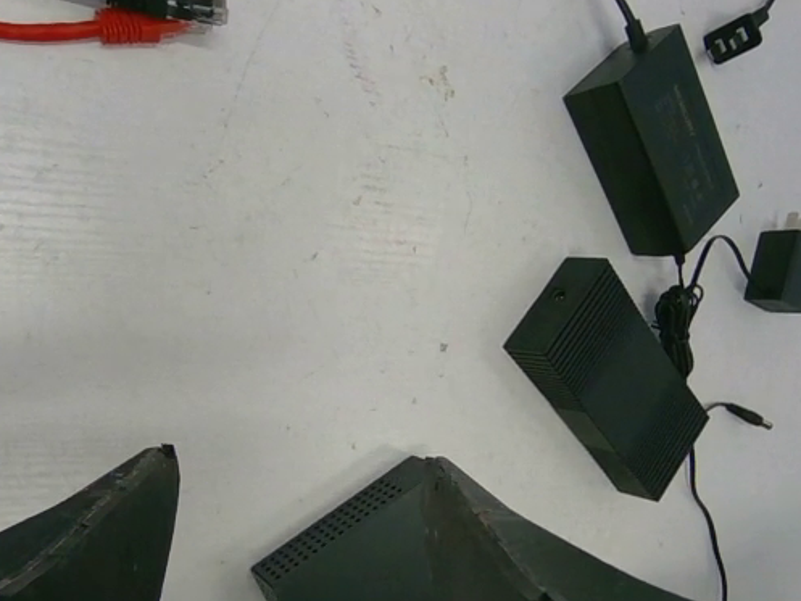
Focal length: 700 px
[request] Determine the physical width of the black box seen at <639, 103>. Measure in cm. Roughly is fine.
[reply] 7 cm
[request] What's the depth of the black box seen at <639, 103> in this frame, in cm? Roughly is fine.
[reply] 35 cm
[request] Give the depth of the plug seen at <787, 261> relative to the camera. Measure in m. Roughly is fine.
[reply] 0.45 m
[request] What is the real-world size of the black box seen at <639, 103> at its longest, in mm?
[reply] 110 mm
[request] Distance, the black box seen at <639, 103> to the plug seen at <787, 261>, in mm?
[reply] 188 mm
